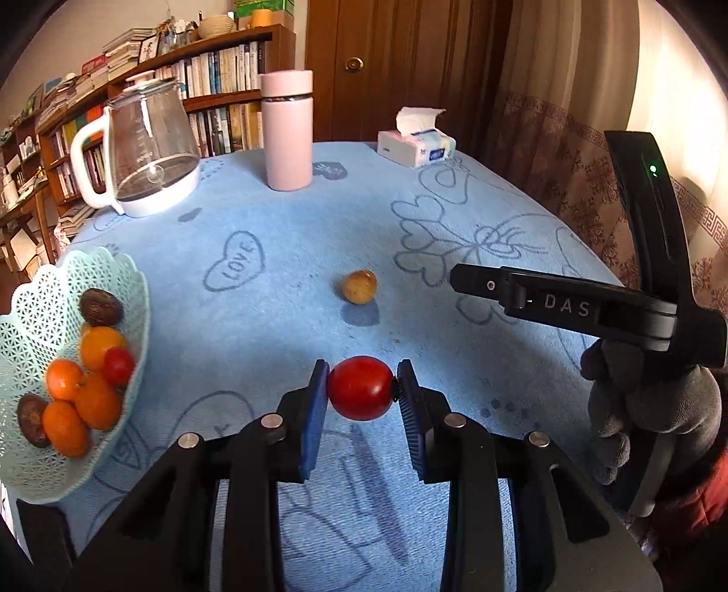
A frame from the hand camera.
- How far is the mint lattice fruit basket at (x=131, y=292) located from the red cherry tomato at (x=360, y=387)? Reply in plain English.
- Straight line: 18.7 centimetres.
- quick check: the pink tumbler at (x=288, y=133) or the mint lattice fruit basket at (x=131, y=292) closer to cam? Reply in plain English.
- The mint lattice fruit basket, by the look of it.
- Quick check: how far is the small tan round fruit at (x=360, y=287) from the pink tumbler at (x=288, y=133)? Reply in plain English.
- It comes to 22.5 centimetres.
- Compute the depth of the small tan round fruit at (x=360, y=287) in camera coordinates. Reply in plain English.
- 20.8 centimetres, roughly.
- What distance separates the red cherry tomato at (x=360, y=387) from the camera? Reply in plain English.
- The depth is 10.4 centimetres.
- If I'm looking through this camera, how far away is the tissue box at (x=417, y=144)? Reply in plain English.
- It's about 40.2 centimetres away.
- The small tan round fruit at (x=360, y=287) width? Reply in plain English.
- Roughly 2.9 centimetres.
